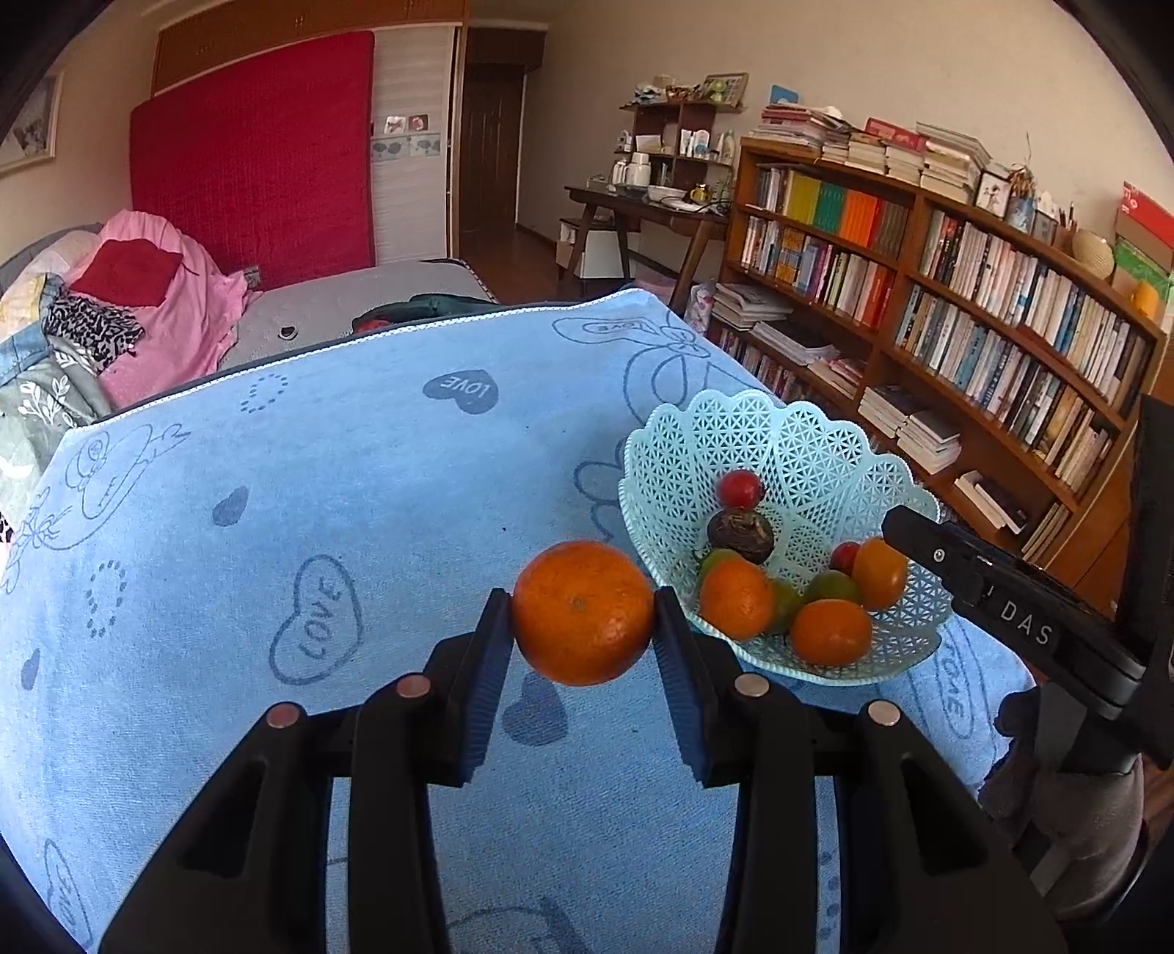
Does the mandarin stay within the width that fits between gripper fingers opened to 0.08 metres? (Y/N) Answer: Y
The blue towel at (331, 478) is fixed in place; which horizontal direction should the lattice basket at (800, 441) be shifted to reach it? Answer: left
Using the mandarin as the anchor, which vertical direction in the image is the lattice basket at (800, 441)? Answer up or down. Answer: up
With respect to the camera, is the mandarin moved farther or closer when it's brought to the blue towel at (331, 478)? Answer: farther
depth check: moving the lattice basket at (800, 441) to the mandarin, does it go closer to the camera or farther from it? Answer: closer
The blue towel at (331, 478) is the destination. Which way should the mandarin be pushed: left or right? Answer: left
